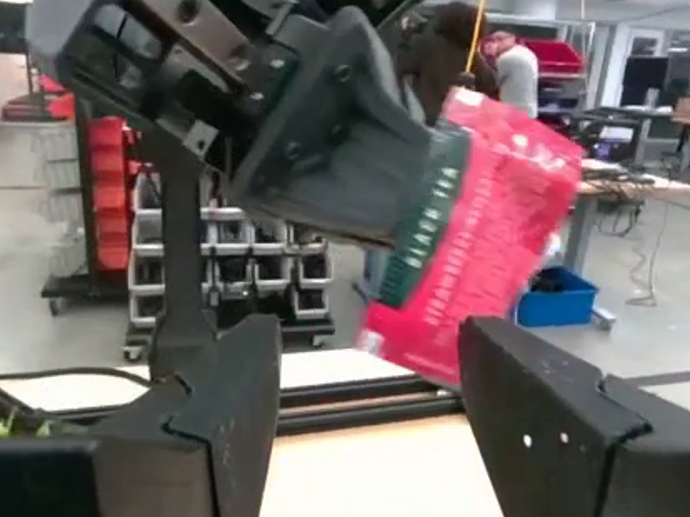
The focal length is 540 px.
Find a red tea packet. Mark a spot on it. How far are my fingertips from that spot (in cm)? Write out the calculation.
Where the fingertips would meet: at (370, 328), depth: about 10.9 cm
Red tea packet: at (502, 175), depth: about 14.7 cm
Forward = object depth - fingertip depth = 14.7 - 10.9 = 3.8 cm
Right of the fingertips: about 4.0 cm
Down from the fingertips: about -3.5 cm
Straight-line distance = sqrt(forward^2 + right^2 + down^2) = sqrt(3.8^2 + 4.0^2 + (-3.5)^2) = 6.5 cm
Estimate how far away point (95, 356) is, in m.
2.293
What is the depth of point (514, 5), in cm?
524.3
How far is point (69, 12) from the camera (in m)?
0.126
